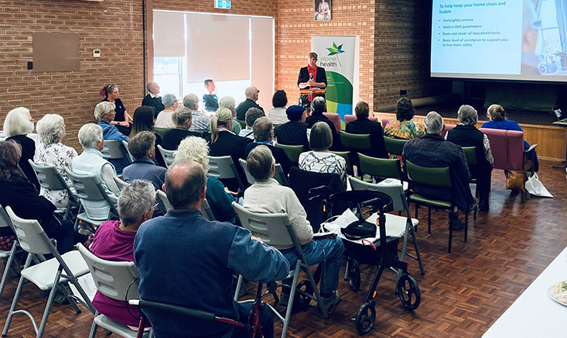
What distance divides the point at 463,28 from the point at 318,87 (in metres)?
3.13

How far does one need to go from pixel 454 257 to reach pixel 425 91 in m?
8.71

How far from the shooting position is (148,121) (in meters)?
6.62

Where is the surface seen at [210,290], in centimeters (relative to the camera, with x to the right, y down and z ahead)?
(-31, 51, 264)

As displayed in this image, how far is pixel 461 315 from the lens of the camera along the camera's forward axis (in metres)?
4.32

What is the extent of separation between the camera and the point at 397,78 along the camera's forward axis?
42.0 ft

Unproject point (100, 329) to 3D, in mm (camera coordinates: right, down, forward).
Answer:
(-1219, 1072, 4162)

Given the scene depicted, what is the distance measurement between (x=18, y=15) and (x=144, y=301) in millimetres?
7882

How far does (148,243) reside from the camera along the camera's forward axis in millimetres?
2644

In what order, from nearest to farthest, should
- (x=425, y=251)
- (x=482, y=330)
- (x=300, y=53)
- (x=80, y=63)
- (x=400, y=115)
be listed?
(x=482, y=330) → (x=425, y=251) → (x=400, y=115) → (x=80, y=63) → (x=300, y=53)

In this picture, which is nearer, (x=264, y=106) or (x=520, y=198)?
(x=520, y=198)

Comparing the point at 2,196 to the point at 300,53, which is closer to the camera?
the point at 2,196

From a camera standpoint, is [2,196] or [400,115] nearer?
[2,196]

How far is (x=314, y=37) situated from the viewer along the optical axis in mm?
12754

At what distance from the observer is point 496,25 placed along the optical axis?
37.8ft

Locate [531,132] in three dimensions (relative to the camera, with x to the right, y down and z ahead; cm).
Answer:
(416, -60, 1034)

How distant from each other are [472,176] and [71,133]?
647 cm

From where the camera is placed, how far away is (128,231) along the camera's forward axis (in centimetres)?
329

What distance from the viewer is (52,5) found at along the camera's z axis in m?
9.57

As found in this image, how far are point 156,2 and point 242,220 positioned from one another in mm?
8089

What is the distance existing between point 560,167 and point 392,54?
4.39m

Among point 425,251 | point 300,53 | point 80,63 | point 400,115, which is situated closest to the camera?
point 425,251

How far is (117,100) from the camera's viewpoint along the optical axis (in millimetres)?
9930
